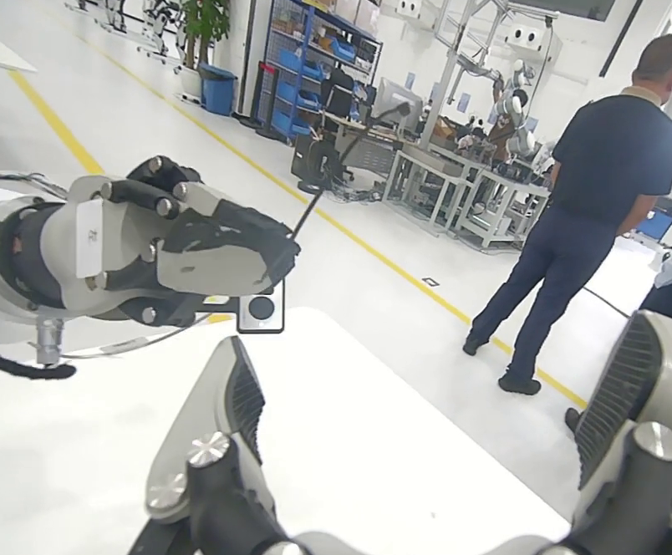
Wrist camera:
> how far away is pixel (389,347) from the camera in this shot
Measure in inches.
Estimated at 78.8 in.
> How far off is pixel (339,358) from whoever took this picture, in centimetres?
I'd estimate 77.5 cm.
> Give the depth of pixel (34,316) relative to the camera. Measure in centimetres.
The camera is 26.7 cm from pixel (34,316).
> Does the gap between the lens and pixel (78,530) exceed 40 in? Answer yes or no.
No
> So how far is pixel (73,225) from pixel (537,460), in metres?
approx 1.830 m
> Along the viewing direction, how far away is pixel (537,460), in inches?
57.7 in or so.
